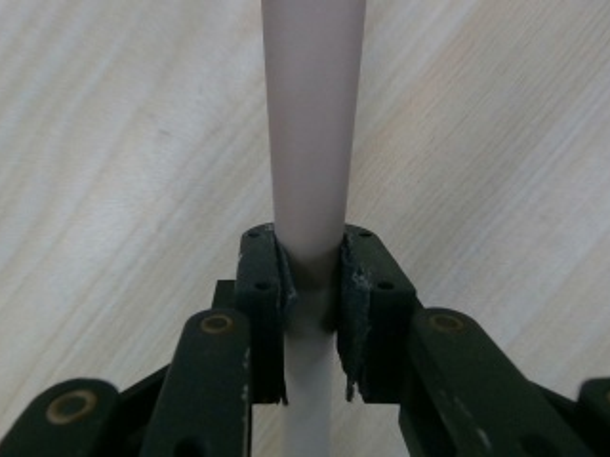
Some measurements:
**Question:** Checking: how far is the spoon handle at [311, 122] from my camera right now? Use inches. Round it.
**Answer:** 3 inches.

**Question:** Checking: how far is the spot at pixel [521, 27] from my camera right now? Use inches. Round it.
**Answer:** 6 inches.

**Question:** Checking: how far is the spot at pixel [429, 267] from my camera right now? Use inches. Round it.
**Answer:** 6 inches.

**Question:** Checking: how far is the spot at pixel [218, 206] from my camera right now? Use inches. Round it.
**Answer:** 5 inches.

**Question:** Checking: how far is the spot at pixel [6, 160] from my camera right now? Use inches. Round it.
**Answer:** 5 inches.

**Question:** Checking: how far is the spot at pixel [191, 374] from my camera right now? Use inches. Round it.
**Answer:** 2 inches.

